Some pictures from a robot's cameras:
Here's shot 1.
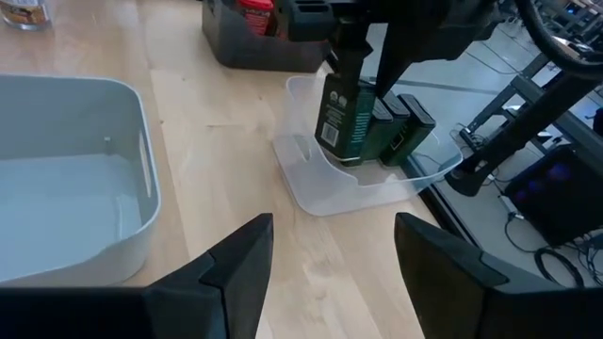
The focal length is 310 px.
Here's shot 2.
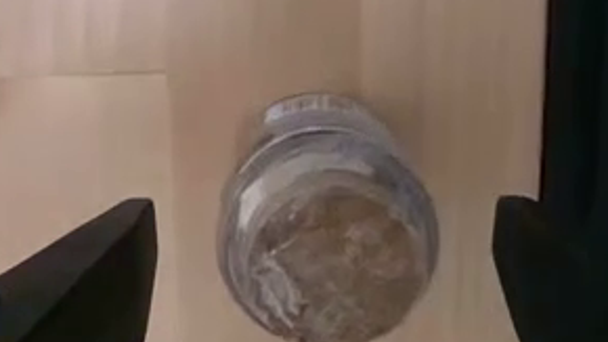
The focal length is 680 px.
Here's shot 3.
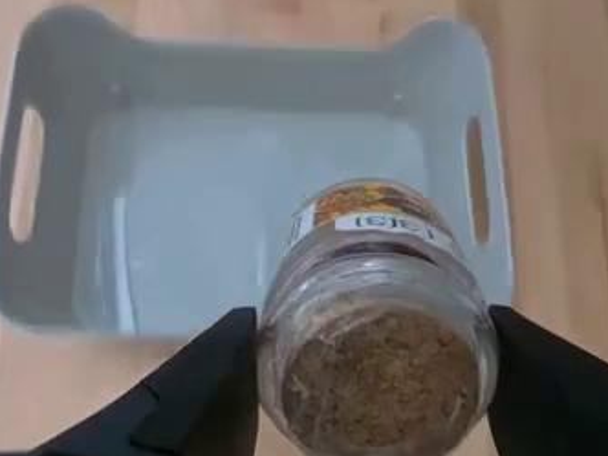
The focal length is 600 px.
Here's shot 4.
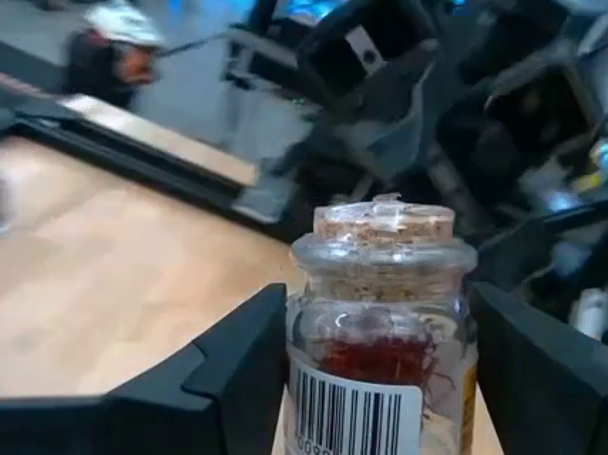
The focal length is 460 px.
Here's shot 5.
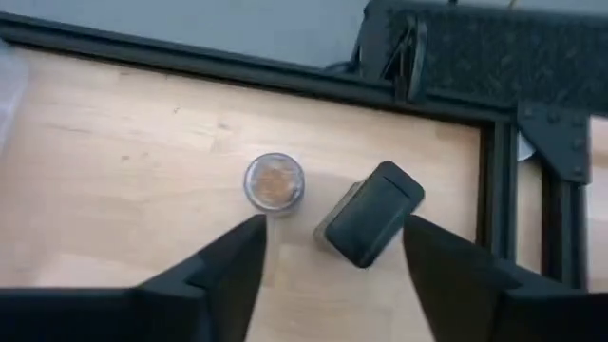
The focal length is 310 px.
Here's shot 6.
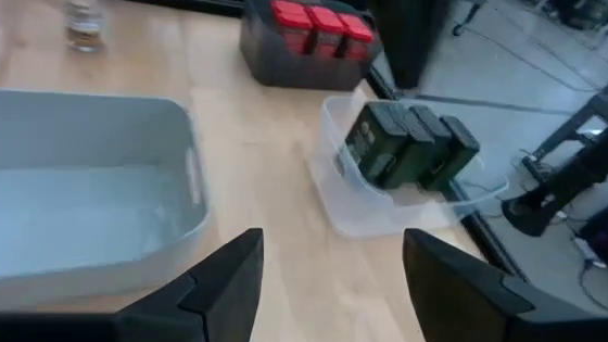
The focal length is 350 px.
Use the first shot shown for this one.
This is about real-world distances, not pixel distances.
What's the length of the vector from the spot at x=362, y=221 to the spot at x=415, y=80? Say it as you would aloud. Two thousand seven hundred ninety-eight millimetres
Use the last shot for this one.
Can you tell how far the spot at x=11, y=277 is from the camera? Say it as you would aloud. One hundred ninety-five millimetres
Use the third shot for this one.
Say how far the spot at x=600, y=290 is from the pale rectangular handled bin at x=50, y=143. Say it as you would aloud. Two hundred ninety-one millimetres
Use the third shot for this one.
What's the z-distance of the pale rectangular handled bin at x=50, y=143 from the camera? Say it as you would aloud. Two hundred ninety-eight millimetres
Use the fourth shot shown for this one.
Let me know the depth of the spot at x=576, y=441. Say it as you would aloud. Sixty-one millimetres
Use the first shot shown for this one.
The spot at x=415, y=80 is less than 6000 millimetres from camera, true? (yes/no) Yes
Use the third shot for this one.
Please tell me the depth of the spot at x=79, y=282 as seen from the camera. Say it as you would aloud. Two hundred eighty-seven millimetres
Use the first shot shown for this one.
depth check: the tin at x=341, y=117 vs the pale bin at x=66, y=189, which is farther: The tin
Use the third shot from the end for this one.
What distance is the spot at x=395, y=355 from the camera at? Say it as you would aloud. Eighty millimetres
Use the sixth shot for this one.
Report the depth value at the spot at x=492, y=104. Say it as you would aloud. Two thousand eight hundred sixty-eight millimetres
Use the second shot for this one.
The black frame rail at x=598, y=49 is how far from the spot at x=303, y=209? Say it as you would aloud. Ninety-three millimetres
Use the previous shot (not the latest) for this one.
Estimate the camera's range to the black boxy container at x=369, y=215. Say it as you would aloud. One hundred sixty-seven millimetres
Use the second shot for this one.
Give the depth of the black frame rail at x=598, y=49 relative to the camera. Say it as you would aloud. One hundred sixty millimetres
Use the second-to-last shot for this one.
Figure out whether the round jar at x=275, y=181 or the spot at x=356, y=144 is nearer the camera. The round jar at x=275, y=181
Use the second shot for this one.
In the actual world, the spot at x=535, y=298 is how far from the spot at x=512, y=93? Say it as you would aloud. Eighty-two millimetres
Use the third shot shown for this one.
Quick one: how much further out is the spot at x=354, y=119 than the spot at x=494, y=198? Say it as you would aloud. Eighty-five millimetres
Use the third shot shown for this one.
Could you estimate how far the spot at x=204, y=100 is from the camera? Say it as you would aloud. Three hundred twenty-three millimetres
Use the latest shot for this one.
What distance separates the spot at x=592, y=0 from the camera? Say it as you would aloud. Four thousand four hundred twenty millimetres
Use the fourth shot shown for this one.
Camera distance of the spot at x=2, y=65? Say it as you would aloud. Two thousand six hundred twelve millimetres
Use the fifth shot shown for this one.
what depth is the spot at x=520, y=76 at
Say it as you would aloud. Five hundred eighty-eight millimetres
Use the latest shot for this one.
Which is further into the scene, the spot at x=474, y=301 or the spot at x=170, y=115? The spot at x=170, y=115
